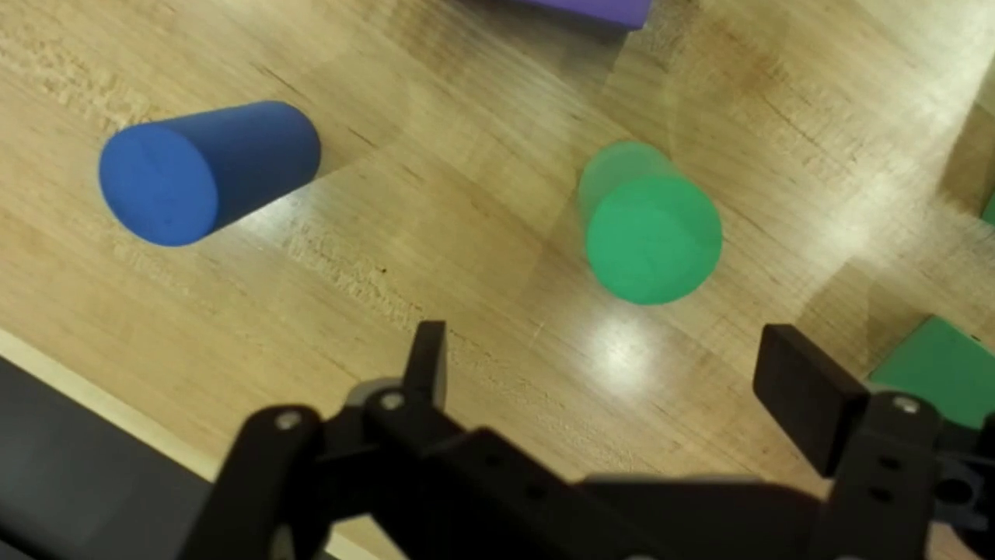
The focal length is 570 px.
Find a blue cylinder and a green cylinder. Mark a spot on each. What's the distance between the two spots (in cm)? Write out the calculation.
Blue cylinder: pixel (198, 168), depth ≈ 17.2 cm
Green cylinder: pixel (647, 212), depth ≈ 15.8 cm
Gap in the image plane ≈ 13.3 cm
Depth gap = 17.2 - 15.8 = 1.4 cm
Straight-line distance = sqrt(gap in the image plane^2 + depth gap^2) = sqrt(13.3^2 + 1.4^2) = 13.4 cm
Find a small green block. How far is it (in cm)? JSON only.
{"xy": [937, 366], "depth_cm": 22.1}
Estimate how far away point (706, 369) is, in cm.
26.2
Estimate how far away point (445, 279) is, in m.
0.261
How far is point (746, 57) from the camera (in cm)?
21.1
